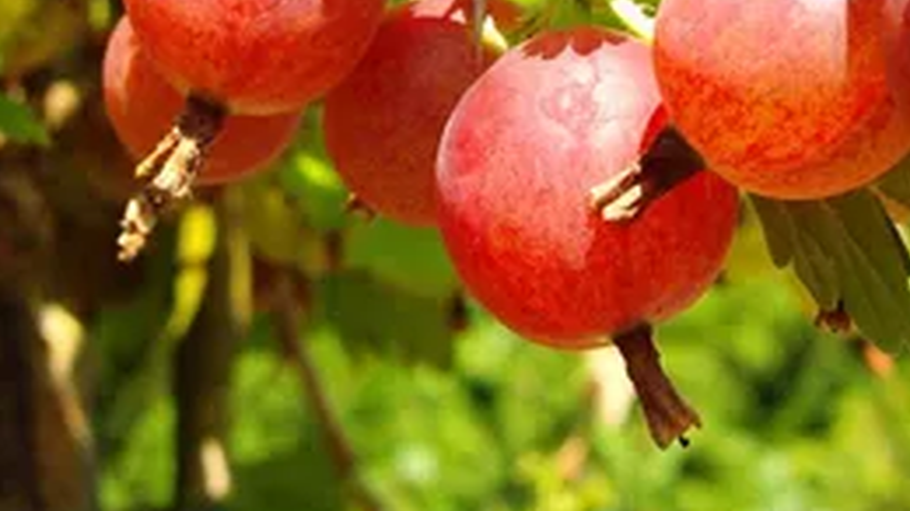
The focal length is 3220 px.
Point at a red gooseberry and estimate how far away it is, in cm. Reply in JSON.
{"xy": [554, 218], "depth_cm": 21.7}
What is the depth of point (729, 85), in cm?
20.8
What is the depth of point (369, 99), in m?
0.24
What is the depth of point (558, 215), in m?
0.22
